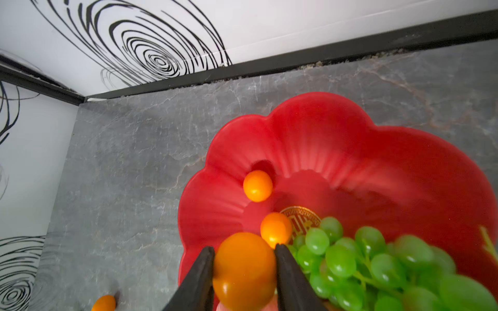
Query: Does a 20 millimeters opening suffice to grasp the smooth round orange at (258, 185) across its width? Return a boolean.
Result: false
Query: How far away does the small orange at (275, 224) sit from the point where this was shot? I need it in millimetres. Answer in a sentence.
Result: That's 169 millimeters.
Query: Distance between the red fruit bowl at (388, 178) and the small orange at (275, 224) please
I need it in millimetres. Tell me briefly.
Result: ~100 millimeters
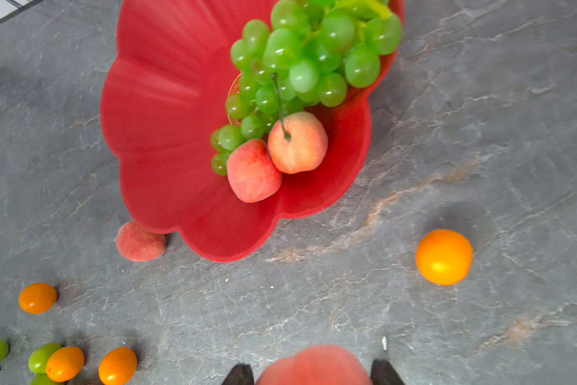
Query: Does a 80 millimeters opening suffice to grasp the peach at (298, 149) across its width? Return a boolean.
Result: true
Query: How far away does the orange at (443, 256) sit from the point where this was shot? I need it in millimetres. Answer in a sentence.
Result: That's 165 millimeters.
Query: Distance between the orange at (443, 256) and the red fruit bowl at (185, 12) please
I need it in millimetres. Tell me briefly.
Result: ~289 millimeters
